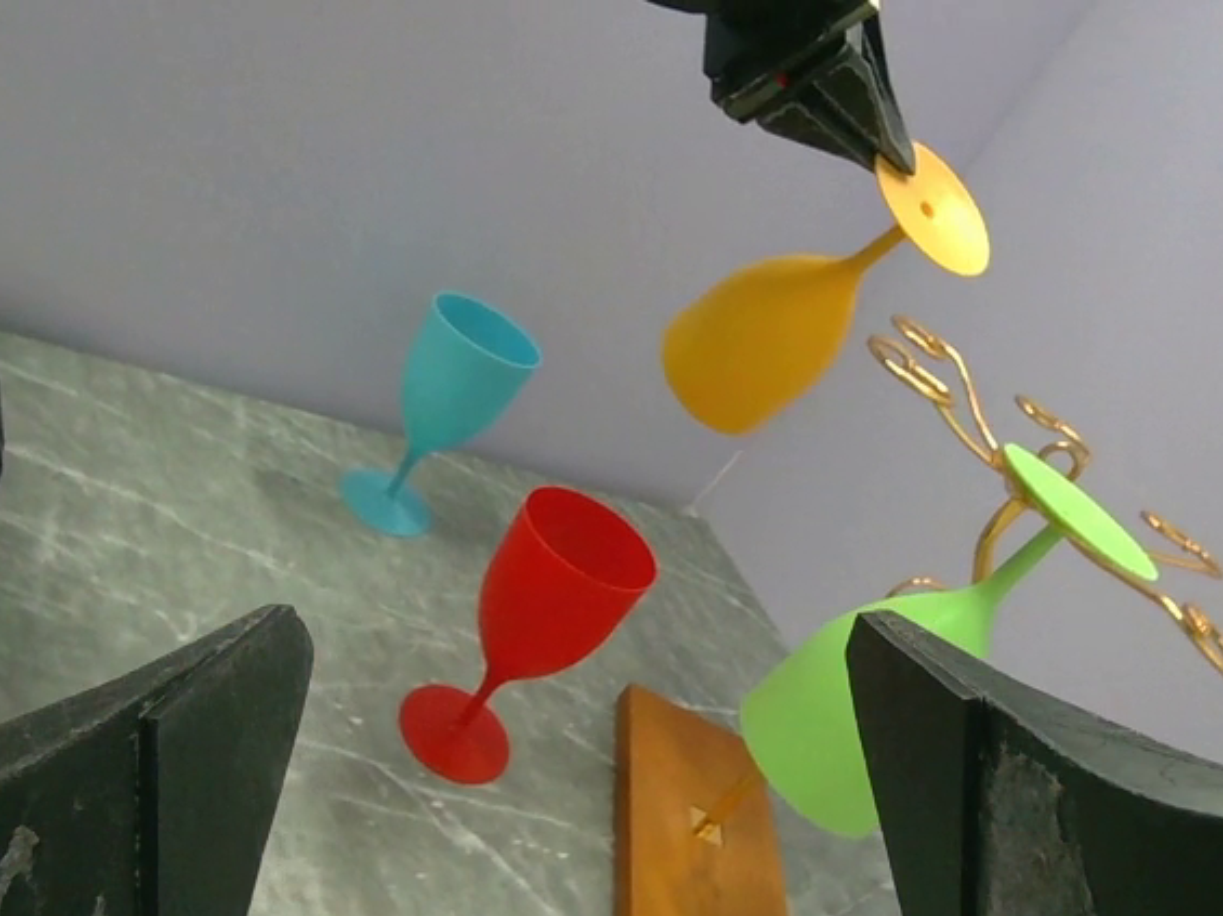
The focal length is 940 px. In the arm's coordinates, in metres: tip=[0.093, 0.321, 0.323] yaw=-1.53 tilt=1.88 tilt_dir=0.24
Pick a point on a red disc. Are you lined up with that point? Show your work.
Red disc: pixel (464, 748)
Where the gripper would land if it went straight down: below the image
Gap right in the image ≈ 0.097 m
Gap up in the image ≈ 0.306 m
Image right, in the arm's axes = (cos(yaw), sin(yaw)) = (cos(-1.53), sin(-1.53)) = (0.041, -0.999)
Image up, in the arm's axes = (-sin(yaw), cos(yaw)) = (0.999, 0.041)
Move = gap right × image right + gap up × image up = 0.097 × (0.041, -0.999) + 0.306 × (0.999, 0.041) = (0.310, -0.084) m
Target = tip + move = (0.093, 0.321) + (0.310, -0.084) = (0.403, 0.237) m
Distance to move = √(0.310² + (-0.084)²) = 0.321 m
Lined up (within 0.02 m)? 0.321 ≥ 0.02, so no
